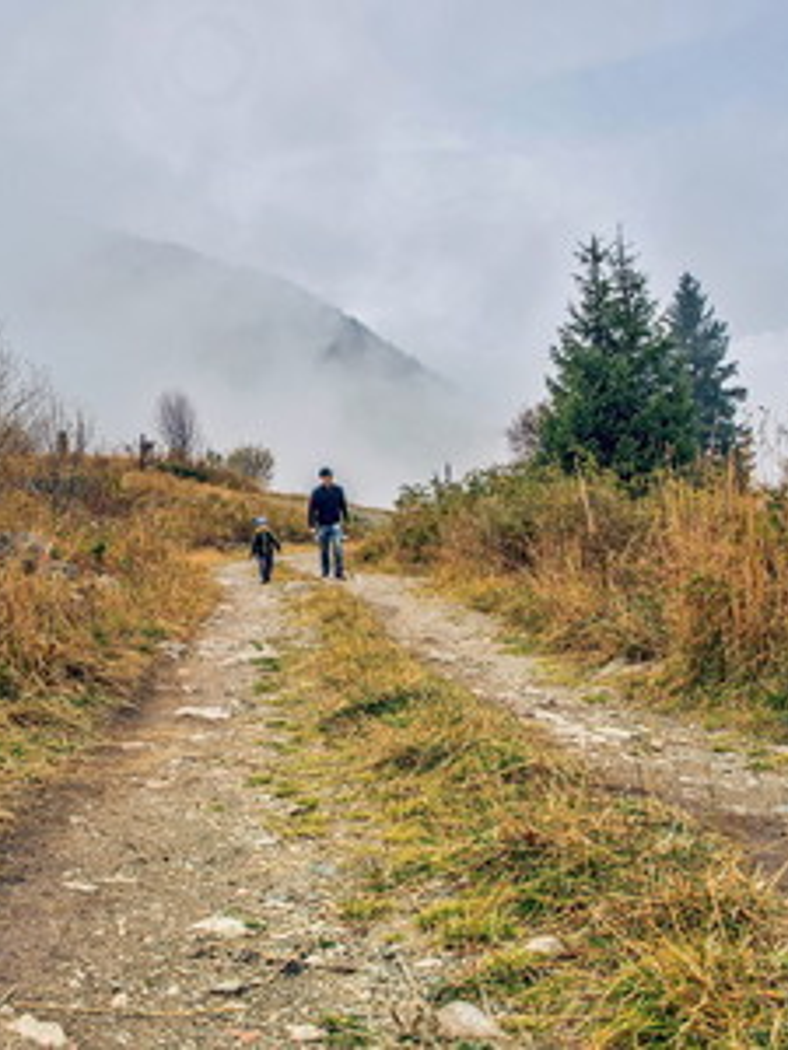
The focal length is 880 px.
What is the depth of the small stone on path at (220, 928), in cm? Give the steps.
Endpoints: (191, 925), (251, 931)
Physical size ≈ 16.9 cm
Size in pixels = √((251 − 191)² + (931 − 925)²) = 60 px
Distance from the camera = focal length × physical size ÷ size in pixels = 880 × 16.9 ÷ 60 = 247.9 cm
